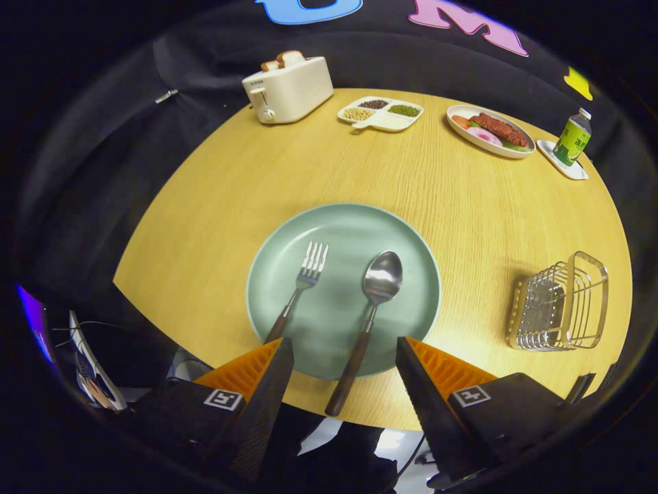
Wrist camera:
Input: Any idea how far the plate near (412, 247) is from the spot at pixel (508, 309)?
a) 519 mm
b) 274 mm
c) 145 mm
Output: c) 145 mm
Input: Any idea how far the round wooden table near (449, 200) is from the spot at pixel (472, 134)?
a) 188 mm
b) 328 mm
c) 570 mm
d) 108 mm
Output: a) 188 mm
Input: Any idea how far the spot at pixel (428, 128) is from the spot at pixel (313, 394)?
a) 145 mm
b) 529 mm
c) 223 mm
d) 343 mm
Output: b) 529 mm
Input: Any idea how far the spot at pixel (227, 199) is from the spot at pixel (242, 216)?
a) 41 mm
b) 107 mm
c) 66 mm
d) 171 mm
Output: c) 66 mm
Input: From where this photo was taken, how far away is the round wooden table near (449, 200)?
a) 427 mm
b) 268 mm
Output: b) 268 mm
Input: What is the depth value of the plate near (412, 247)?
a) 230 mm
b) 498 mm
c) 1078 mm
d) 2331 mm
Output: a) 230 mm
Input: Please tell me the depth of the spot at pixel (428, 128) as seen from the camera.
a) 359 mm
b) 769 mm
Output: a) 359 mm
